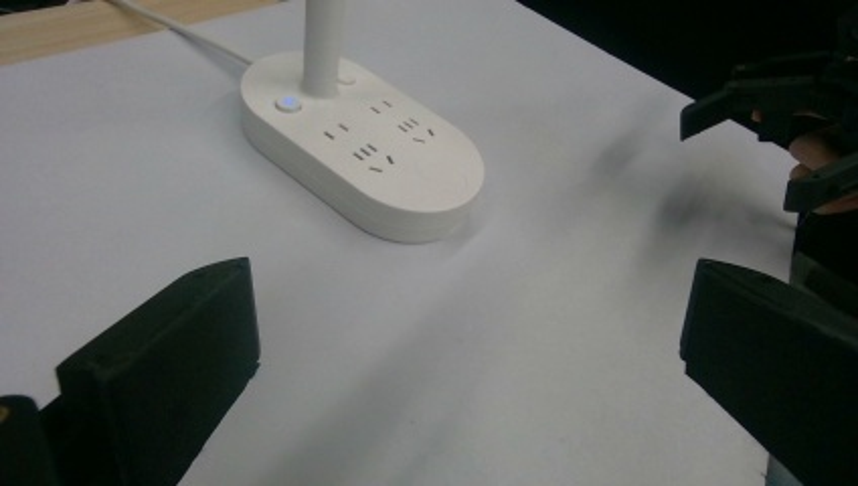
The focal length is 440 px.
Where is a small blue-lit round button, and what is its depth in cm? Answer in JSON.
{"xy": [288, 104], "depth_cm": 27.6}
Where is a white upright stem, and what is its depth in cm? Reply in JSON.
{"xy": [320, 45], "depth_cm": 26.2}
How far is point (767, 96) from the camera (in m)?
0.296
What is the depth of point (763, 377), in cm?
7.0
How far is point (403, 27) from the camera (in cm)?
44.4
